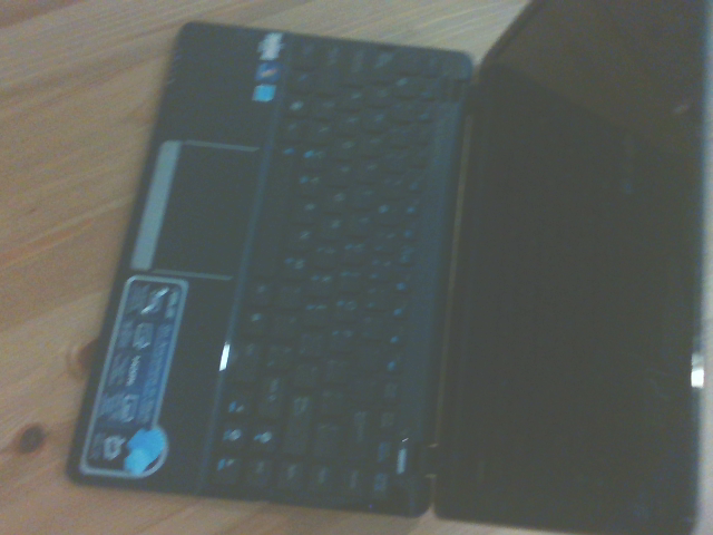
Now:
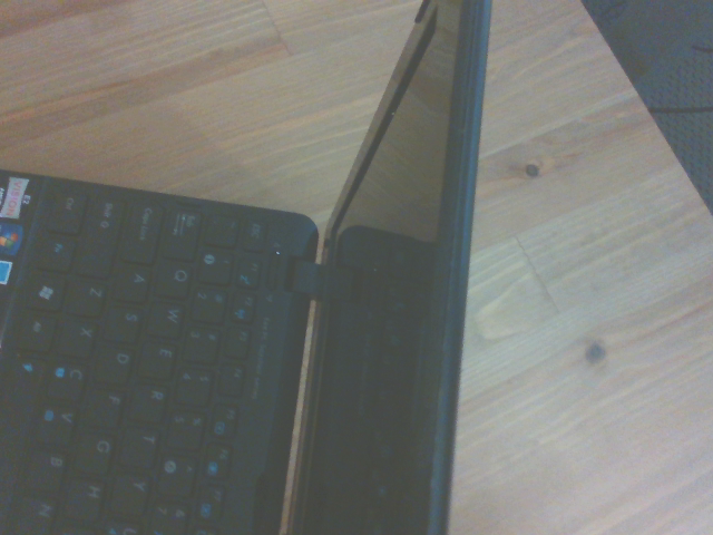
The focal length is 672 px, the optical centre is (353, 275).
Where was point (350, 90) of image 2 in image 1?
out of view
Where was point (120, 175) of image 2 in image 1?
[332, 37]
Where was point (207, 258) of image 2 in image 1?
[400, 81]
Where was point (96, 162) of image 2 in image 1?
[315, 29]
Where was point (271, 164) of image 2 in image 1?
[434, 28]
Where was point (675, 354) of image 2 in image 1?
out of view
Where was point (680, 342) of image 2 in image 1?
out of view
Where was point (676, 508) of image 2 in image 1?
out of view
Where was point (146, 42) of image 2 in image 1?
out of view
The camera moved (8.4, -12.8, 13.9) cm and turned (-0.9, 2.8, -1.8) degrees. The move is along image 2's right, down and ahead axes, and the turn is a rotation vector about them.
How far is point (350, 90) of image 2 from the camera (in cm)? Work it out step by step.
Same point in image 1: out of view, so can't triangulate
Estimated depth ≈ 37.6 cm
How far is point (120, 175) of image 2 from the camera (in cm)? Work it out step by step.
Same point in image 1: (332, 37)
Lens distortion: small
Corrected for the turn = (332, 37) rotated by (0.9, -2.8, 1.8) degrees = (307, 23)
Shift in x = 307 - 120 = 187 px
Pixels from centre = 307 - 353 = -46 px
Depth = (focal length * move right - pixels from centre * move ahead) / shift = (672 * 8.4 - (-46) * 13.9) / 187 = (5644.8 - (-639.4)) / 187 = 6284.2 / 187 = 33.6 cm
